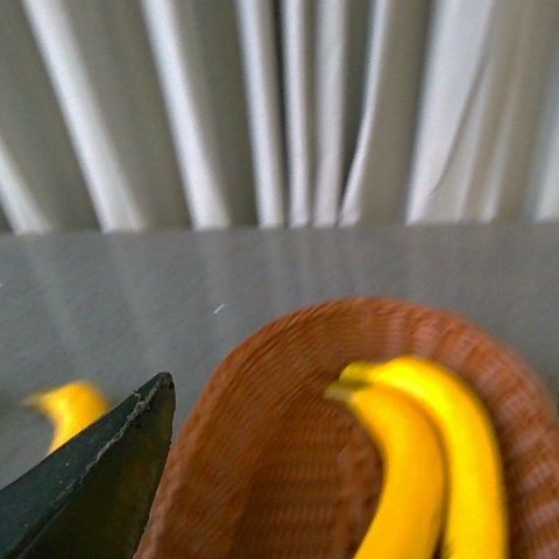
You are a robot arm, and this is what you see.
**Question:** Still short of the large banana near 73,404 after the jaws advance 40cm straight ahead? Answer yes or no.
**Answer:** No.

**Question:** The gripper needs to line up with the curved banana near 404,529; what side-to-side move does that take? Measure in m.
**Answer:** Approximately 0.030m to the right.

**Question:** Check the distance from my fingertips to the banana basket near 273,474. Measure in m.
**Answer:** About 0.239m straight-line.

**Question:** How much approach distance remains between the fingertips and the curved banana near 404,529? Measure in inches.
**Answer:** About 2.4in along the axis.

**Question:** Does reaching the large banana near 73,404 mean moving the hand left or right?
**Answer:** Should be left.

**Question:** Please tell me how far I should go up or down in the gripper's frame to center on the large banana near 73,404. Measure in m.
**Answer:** The gripper should go 0.181m down.

